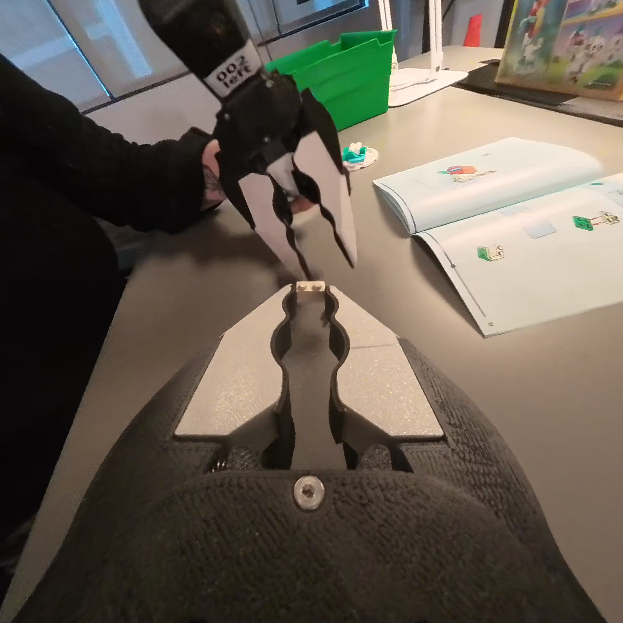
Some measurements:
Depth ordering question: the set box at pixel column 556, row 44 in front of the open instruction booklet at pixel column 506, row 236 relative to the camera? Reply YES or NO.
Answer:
NO
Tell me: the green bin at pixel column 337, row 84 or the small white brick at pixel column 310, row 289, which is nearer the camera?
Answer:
the small white brick
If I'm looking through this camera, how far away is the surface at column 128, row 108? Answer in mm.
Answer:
around 2265 mm
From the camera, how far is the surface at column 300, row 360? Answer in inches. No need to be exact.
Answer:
around 8 in
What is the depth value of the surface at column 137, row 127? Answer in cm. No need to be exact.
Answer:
around 236 cm
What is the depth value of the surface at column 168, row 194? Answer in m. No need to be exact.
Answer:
around 0.32 m
